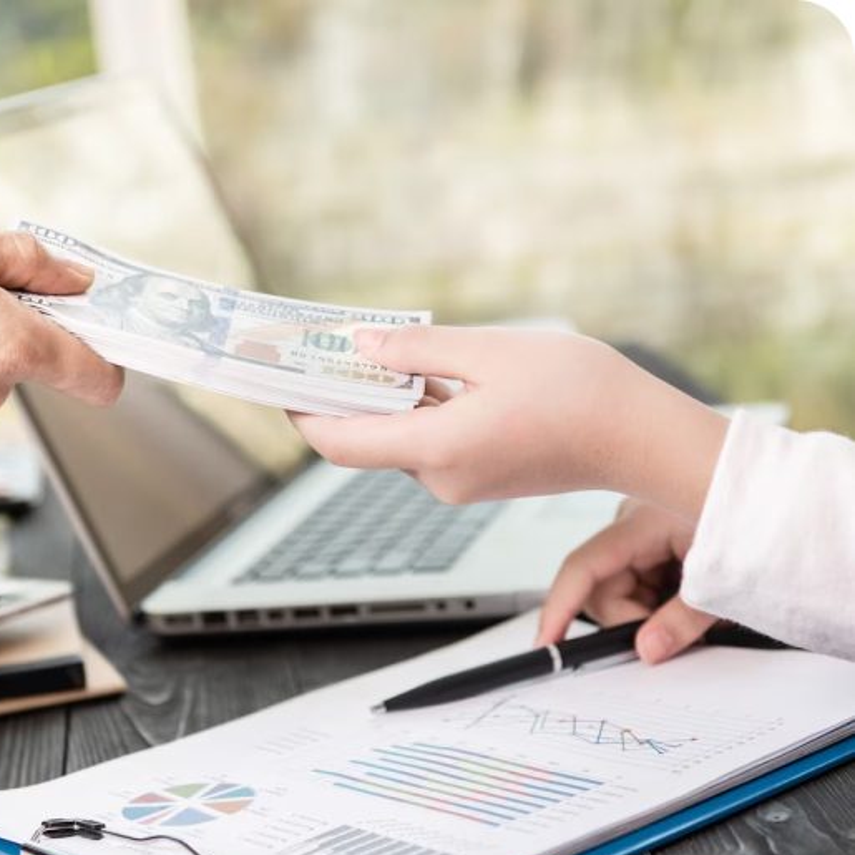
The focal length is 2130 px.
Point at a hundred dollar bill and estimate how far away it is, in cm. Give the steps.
Pixel: (224, 326)
Edges: (19, 296), (420, 379)
Apparent size = √((420 - 19)² + (379 - 296)²) = 409 px
True size ≈ 14.1 cm
Distance from the camera = focal length × true size / apparent size = 2130 × 14.1 / 409 = 73.4 cm
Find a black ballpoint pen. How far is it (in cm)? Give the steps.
Pixel: (556, 663)
Edges: (374, 709), (782, 643)
Apparent size = √((782 - 374)² + (709 - 643)²) = 413 px
True size ≈ 14.9 cm
Distance from the camera = focal length × true size / apparent size = 2130 × 14.9 / 413 = 76.8 cm
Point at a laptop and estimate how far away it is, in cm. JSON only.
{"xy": [196, 450], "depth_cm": 99.8}
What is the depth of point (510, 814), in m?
0.65
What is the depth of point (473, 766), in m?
0.69
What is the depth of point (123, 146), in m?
1.08
